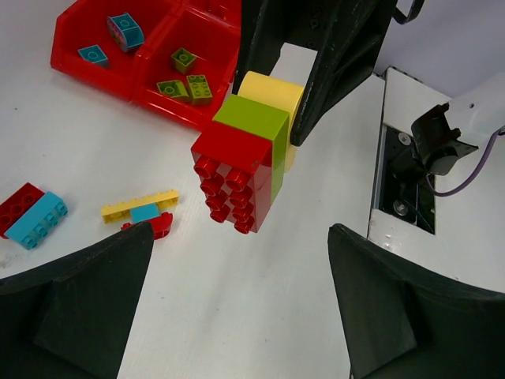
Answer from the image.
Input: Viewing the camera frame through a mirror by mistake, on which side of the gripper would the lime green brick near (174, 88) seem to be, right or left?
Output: Right.
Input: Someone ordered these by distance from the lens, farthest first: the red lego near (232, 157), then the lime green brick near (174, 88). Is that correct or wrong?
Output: Wrong.
